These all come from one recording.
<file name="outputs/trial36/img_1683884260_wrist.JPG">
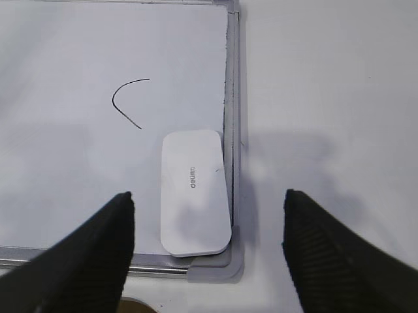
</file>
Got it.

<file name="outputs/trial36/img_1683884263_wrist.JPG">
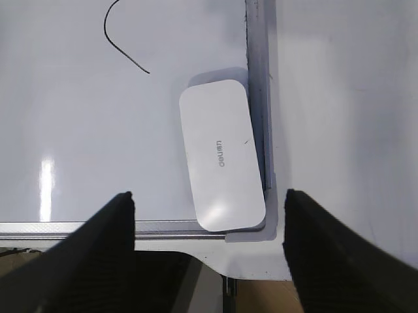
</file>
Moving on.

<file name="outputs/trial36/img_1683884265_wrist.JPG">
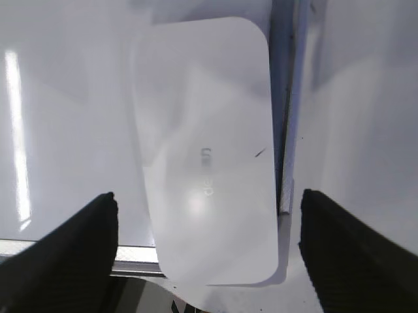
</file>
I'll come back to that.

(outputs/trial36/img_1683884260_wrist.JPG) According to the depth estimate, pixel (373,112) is 41.0 centimetres from the camera.
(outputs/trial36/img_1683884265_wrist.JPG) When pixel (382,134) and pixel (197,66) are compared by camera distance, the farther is pixel (382,134).
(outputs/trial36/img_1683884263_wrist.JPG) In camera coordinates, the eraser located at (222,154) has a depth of 28.3 centimetres.
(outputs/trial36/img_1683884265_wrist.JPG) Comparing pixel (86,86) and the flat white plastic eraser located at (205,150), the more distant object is pixel (86,86).
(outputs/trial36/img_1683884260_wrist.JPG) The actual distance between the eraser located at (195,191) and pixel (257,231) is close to 7.8 centimetres.
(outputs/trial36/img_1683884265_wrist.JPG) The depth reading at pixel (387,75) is 18.0 centimetres.
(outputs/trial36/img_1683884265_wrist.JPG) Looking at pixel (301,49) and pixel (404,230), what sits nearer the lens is pixel (301,49).
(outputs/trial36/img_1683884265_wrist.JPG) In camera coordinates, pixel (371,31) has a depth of 17.4 centimetres.
